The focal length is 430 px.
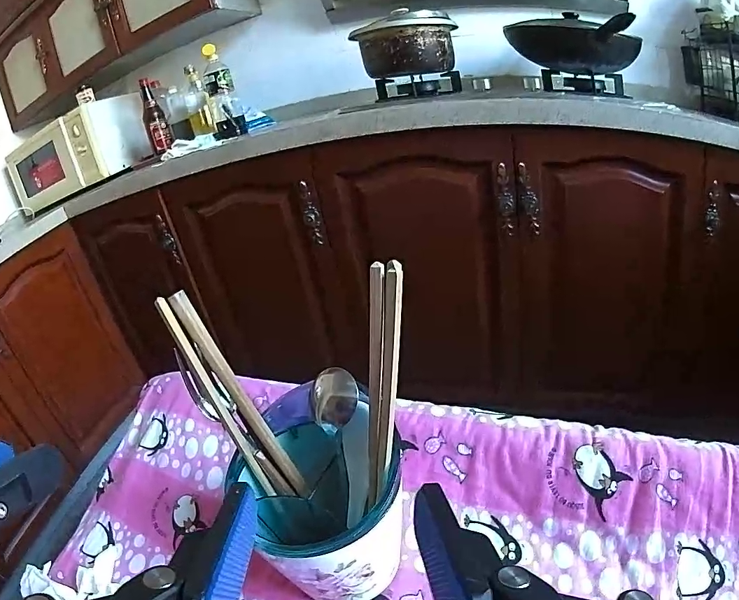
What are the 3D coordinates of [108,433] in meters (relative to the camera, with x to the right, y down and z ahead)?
(-0.852, 0.408, 1.174)

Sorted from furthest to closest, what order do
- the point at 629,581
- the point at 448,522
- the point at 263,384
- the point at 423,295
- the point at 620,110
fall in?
the point at 423,295 → the point at 620,110 → the point at 263,384 → the point at 629,581 → the point at 448,522

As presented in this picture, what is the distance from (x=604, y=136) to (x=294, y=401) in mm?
726

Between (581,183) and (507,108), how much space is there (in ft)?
0.640

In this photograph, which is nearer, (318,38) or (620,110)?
(620,110)

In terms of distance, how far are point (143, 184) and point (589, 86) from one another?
1.096 meters

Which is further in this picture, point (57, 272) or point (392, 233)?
point (57, 272)

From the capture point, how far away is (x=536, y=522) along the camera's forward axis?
301 mm

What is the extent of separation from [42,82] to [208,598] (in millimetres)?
1813

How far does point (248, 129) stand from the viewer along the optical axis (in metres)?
1.106

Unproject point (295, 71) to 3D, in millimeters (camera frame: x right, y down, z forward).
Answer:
(-219, -769, 1275)

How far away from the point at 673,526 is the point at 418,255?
721 mm

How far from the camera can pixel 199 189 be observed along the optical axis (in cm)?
93.8

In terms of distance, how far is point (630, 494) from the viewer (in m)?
0.279

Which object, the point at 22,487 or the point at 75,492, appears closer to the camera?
the point at 22,487

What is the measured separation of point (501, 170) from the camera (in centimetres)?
76.9

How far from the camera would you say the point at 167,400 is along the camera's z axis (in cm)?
48.0

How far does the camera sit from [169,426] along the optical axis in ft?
1.451

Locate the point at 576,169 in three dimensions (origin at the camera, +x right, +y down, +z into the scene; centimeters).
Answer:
(38.6, -26.0, 72.3)

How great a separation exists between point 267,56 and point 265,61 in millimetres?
17

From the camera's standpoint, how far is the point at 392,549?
10.34 inches

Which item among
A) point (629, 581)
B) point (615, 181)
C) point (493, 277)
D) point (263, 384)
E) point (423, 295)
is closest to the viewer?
point (629, 581)

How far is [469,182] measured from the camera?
2.621 feet
